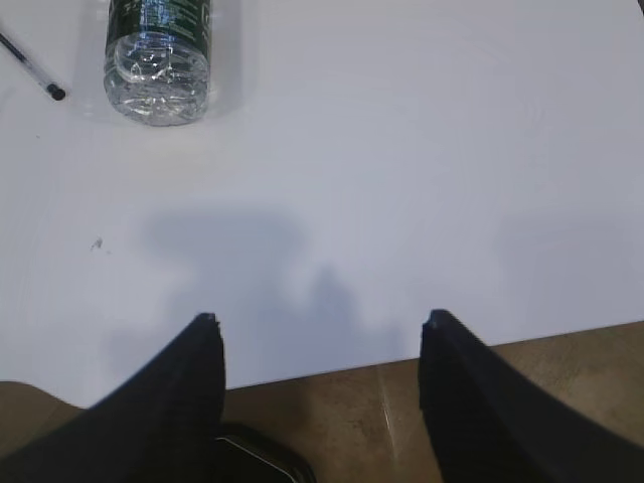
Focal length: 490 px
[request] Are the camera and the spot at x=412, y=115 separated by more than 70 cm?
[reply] no
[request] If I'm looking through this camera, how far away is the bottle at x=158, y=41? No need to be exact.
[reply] 29 cm
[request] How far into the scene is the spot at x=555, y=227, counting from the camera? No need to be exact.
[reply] 31 cm
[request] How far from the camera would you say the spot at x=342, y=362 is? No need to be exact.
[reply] 29 cm
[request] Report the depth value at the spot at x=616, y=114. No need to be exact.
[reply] 33 cm
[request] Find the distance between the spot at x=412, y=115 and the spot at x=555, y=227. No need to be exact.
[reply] 12 cm
